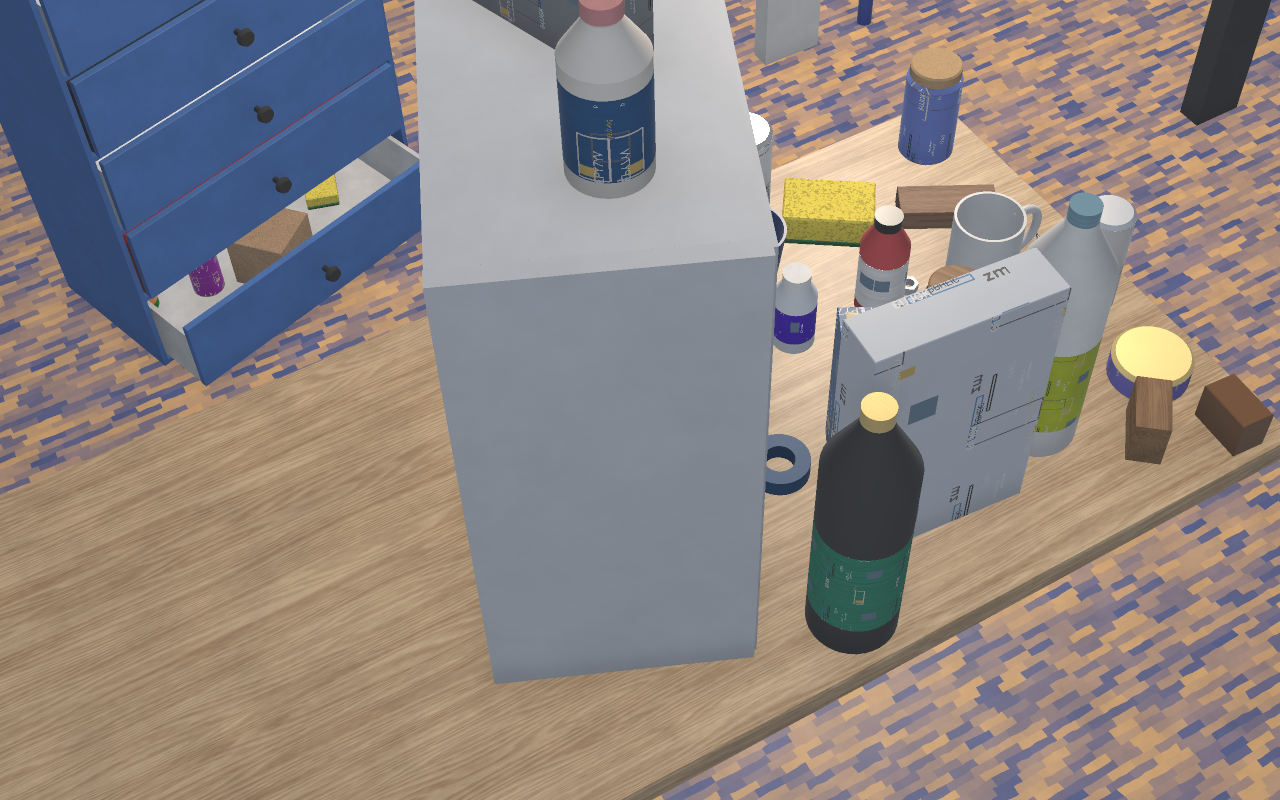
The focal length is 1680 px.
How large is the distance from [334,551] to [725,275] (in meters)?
0.650

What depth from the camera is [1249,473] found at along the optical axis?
1.711 meters

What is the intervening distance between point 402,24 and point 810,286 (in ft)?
5.964

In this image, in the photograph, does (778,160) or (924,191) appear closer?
(924,191)

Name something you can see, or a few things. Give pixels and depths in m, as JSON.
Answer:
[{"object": "bottle", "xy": [863, 529], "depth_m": 1.409}]

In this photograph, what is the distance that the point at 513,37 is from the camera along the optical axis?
130.9cm

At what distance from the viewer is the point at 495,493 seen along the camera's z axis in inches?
52.29

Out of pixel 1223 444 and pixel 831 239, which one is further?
pixel 831 239

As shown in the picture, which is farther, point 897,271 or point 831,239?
point 831,239

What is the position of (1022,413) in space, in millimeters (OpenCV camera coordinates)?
(355, 13, 1563)

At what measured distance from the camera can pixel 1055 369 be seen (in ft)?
5.244

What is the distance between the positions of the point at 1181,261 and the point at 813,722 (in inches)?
43.44

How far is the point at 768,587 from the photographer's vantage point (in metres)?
1.613

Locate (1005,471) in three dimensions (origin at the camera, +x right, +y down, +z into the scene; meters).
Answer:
(0.354, 0.069, 1.630)

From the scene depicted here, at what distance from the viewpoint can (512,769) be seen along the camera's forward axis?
4.916ft

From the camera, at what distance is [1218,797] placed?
7.361 ft

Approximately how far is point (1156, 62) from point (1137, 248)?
0.506 m

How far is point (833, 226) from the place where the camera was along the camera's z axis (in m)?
1.875
